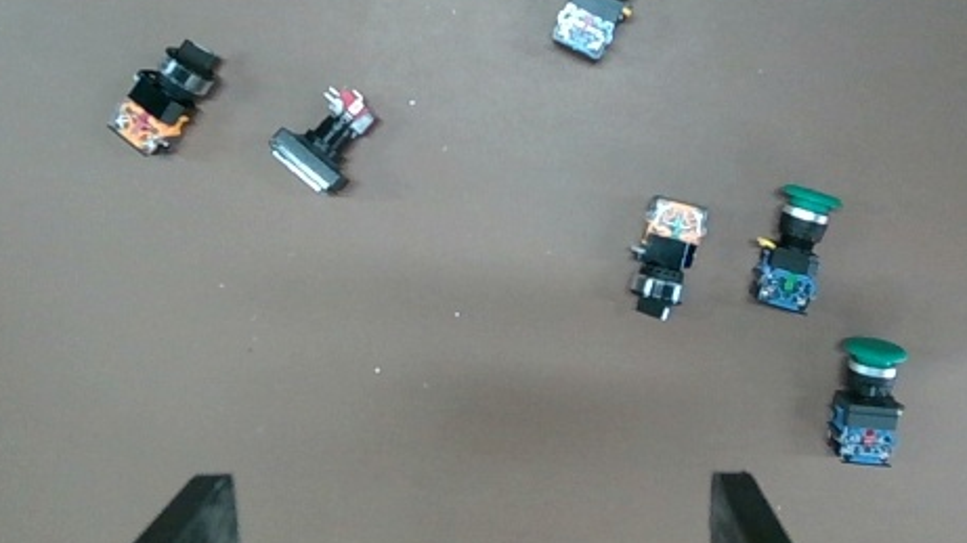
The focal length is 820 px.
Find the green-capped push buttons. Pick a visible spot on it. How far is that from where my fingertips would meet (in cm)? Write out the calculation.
Where the fingertips would meet: at (473, 502), depth ≈ 16.4 cm
Green-capped push buttons: at (789, 273), depth ≈ 51.5 cm
Ahead = object depth - fingertip depth = 51.5 - 16.4 = 35.1 cm
Right of the fingertips ≈ 17.7 cm
Down from the fingertips ≈ -1.7 cm
Total distance = √(ahead² + right² + down²) = √(35.1² + 17.7² + (-1.7)²) = 39.3 cm
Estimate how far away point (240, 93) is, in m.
0.544
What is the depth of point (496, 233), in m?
0.545
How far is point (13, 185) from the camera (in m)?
0.554
